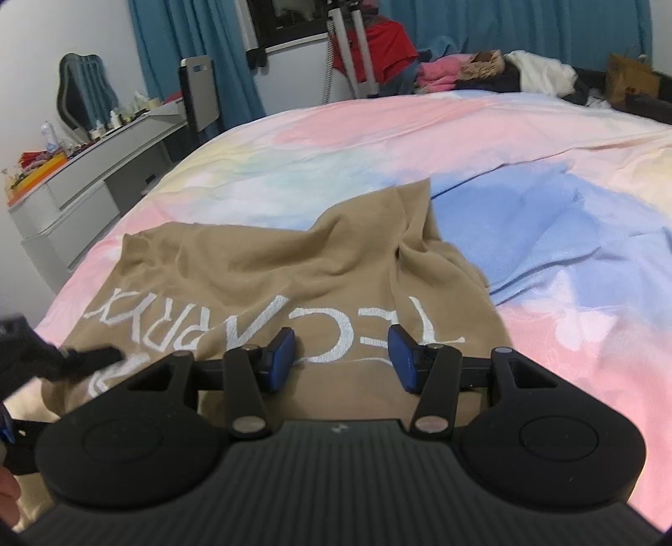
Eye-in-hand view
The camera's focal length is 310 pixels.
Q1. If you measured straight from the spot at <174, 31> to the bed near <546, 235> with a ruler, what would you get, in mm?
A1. 2062 millimeters

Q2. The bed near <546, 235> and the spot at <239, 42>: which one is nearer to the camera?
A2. The bed near <546, 235>

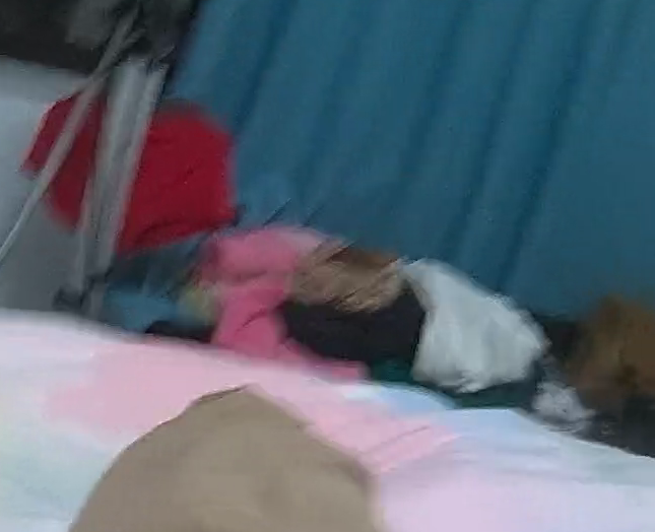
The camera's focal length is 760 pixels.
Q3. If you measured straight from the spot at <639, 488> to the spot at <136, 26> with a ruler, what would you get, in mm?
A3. 910 millimeters

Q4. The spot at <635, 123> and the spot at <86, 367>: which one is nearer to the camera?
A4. The spot at <86, 367>

